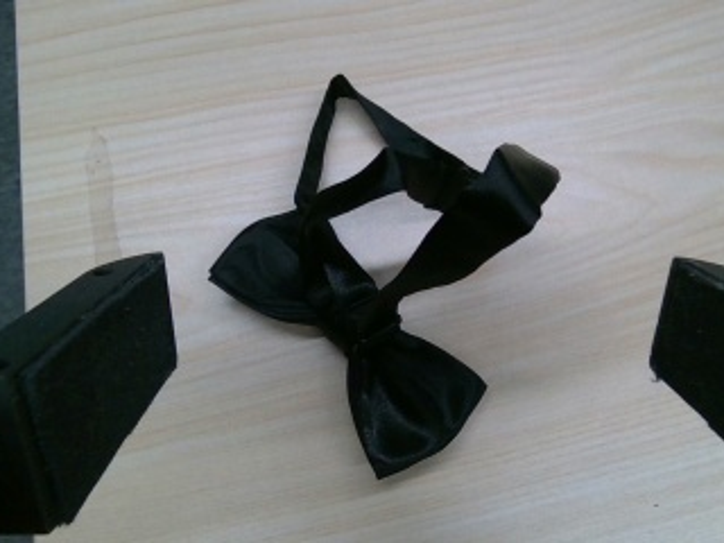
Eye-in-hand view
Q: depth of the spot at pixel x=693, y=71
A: 209 mm.
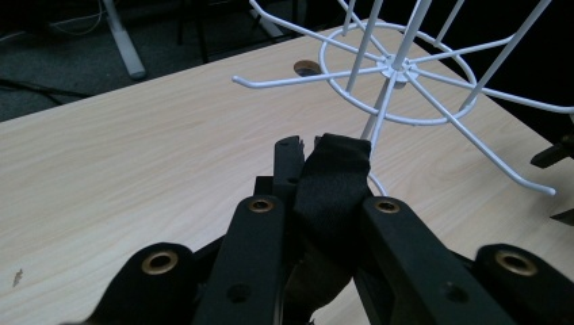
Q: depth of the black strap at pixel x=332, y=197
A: 88 mm.
